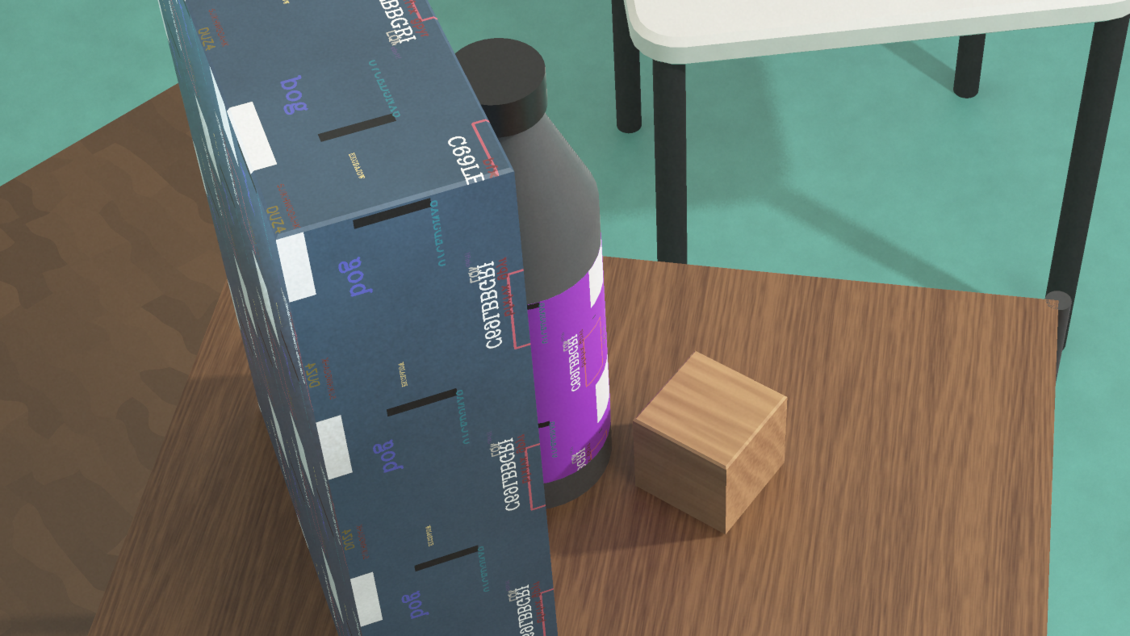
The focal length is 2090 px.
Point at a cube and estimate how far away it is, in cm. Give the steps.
Pixel: (709, 441)
Edges: (673, 505), (744, 375)
Span in pixels = sqrt((744 - 673)**2 + (505 - 375)**2) = 148 px
Actual span ~ 5.2 cm
Depth = focal length * actual span / span in pixels = 2090 * 5.2 / 148 = 73.4 cm
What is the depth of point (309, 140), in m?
0.478
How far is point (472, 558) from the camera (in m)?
0.568
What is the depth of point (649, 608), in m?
0.706
